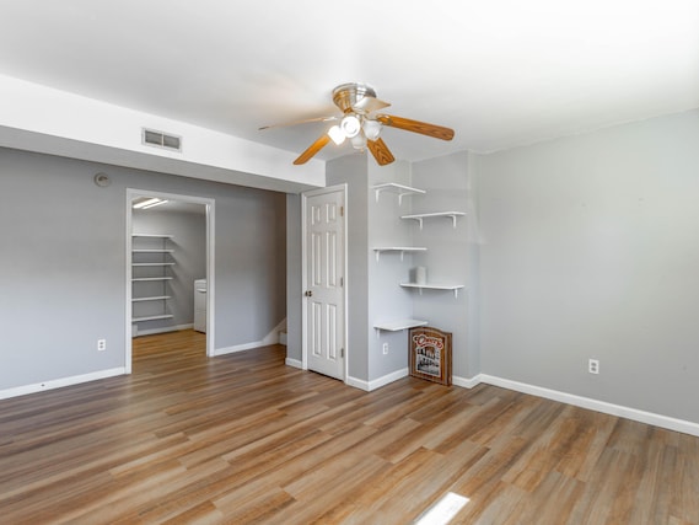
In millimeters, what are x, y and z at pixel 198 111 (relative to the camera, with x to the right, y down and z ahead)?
(-1105, -1105, 2779)

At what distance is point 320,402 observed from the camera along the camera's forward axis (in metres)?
3.45

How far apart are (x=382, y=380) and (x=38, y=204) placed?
381cm

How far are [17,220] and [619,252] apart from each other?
5356mm

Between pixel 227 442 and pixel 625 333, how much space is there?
319cm

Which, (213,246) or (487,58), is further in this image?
(213,246)

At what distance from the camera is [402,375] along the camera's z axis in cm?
415

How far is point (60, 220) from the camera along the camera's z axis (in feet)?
12.5

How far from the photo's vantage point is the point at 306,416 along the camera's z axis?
3.15 meters

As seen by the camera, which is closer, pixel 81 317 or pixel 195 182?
pixel 81 317

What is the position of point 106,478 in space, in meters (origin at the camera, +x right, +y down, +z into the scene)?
(-1.44, 1.28, 2.24)

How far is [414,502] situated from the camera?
6.75 feet

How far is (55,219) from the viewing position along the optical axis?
3.80 meters

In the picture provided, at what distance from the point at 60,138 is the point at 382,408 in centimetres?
311

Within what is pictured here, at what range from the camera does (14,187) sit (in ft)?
11.7

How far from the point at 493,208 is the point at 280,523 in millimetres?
3208

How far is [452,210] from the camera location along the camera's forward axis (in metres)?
3.93

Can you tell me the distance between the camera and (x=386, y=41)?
1.93 m

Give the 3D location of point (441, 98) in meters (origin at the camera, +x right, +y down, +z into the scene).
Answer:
(0.62, -1.11, 2.61)

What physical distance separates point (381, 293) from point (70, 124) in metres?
2.88

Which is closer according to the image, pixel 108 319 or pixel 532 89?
pixel 532 89

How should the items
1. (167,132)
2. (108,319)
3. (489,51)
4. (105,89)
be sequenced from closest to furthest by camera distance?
1. (489,51)
2. (105,89)
3. (167,132)
4. (108,319)

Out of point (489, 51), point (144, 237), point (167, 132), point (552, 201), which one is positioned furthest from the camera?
point (144, 237)
